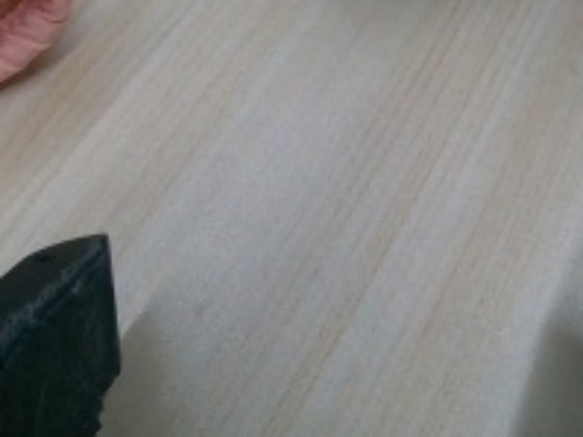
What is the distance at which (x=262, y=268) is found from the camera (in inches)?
4.33

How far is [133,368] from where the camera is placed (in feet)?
0.335

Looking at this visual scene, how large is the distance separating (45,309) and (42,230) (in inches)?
1.88

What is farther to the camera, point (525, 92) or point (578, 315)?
point (525, 92)

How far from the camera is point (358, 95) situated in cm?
12.8

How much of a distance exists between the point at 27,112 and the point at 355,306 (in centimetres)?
7.5

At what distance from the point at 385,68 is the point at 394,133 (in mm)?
17

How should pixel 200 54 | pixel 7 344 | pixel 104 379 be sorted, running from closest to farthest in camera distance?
pixel 7 344 → pixel 104 379 → pixel 200 54

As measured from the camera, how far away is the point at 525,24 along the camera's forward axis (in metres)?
0.137

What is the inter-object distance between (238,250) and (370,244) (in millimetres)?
23

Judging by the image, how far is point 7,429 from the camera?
0.206 ft

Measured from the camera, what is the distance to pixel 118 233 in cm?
11.4

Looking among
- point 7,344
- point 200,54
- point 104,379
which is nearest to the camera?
point 7,344

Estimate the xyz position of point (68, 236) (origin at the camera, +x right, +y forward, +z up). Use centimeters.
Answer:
(-4.0, 11.4, -0.3)

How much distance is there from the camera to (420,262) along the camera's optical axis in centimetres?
11.0

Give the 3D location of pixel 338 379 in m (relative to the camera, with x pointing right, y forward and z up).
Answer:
(0.008, 0.100, -0.026)

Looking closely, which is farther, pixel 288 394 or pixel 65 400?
pixel 288 394

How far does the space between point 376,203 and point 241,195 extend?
0.025m

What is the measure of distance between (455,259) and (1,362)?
7.4 cm

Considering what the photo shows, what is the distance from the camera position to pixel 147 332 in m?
0.105

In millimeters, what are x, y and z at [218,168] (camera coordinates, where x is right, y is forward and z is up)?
(-14, 120, 9)

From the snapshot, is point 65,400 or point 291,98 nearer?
point 65,400

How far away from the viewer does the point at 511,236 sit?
0.112 meters
